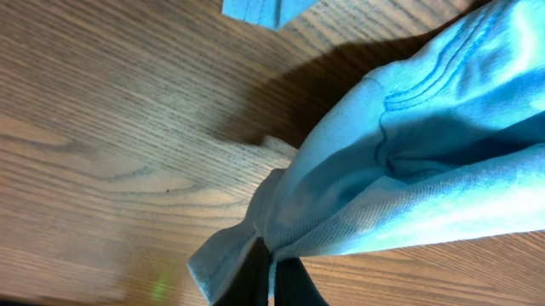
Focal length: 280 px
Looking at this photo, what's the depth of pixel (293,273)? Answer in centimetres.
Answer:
6.7
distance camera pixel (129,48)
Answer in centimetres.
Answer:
12.1
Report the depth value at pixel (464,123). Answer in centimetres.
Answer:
14.5
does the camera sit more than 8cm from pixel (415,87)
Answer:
yes
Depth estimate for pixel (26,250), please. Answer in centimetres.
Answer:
20.2
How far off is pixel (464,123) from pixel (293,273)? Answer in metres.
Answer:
0.132
